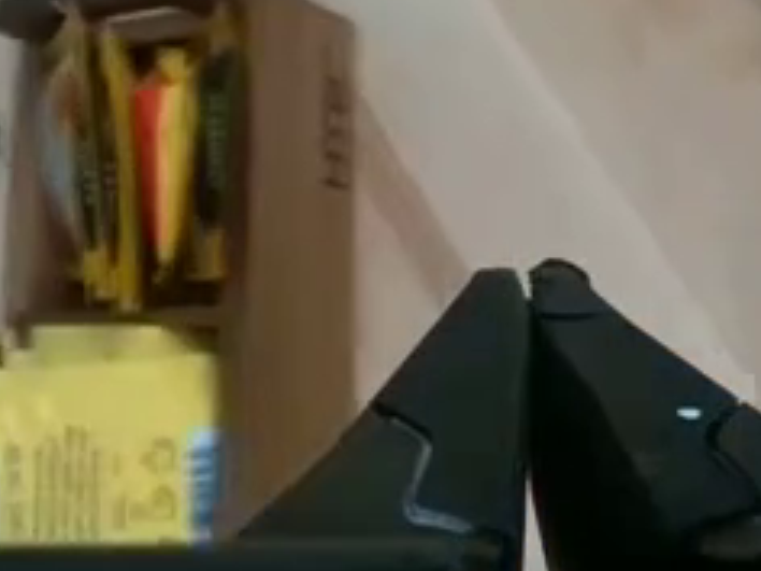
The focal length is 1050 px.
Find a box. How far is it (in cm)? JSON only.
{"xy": [275, 314], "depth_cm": 24.8}
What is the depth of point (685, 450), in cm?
6.8
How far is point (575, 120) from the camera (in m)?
0.263
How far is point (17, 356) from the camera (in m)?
0.224
